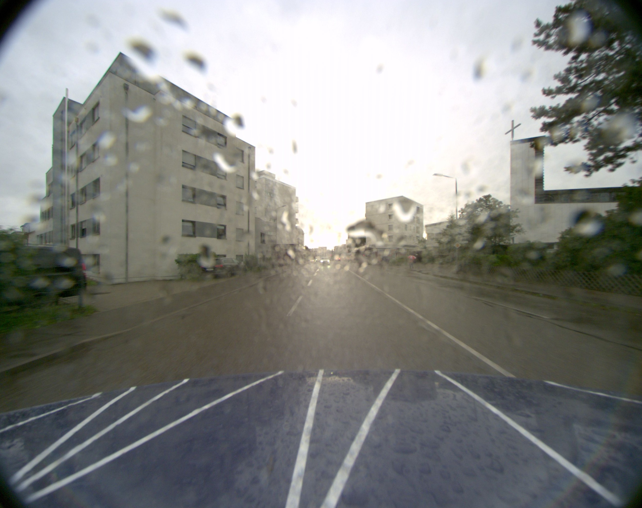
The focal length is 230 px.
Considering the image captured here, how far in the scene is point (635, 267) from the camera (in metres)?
8.07

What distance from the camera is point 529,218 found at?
3098 centimetres

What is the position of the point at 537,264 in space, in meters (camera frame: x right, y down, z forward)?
(13.46, 0.52, 14.12)

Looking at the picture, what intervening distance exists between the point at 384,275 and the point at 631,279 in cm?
1198

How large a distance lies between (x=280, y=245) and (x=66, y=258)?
34.6 meters

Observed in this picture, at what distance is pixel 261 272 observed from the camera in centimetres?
2066

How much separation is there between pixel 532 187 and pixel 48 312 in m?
44.9

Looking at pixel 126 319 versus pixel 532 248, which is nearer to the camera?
pixel 126 319

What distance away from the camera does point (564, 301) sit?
8400 mm

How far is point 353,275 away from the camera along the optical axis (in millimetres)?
17352

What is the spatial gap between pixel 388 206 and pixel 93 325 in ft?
196

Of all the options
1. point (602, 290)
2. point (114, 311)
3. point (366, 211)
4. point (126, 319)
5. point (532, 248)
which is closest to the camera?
point (126, 319)

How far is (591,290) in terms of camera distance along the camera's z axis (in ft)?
31.0

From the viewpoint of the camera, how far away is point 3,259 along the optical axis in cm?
480

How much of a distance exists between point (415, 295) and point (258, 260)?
657 inches

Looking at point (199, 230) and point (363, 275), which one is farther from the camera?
point (199, 230)

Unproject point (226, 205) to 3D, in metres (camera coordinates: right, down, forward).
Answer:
(-9.20, -4.93, 21.65)

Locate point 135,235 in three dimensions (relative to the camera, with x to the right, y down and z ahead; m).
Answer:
(-13.68, -1.56, 16.52)

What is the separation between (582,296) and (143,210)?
25.5 m

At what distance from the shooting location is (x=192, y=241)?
62.2 ft

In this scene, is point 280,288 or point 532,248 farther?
point 532,248

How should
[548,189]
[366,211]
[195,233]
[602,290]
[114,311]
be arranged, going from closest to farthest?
1. [114,311]
2. [602,290]
3. [195,233]
4. [548,189]
5. [366,211]

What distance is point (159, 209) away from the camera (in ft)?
55.7
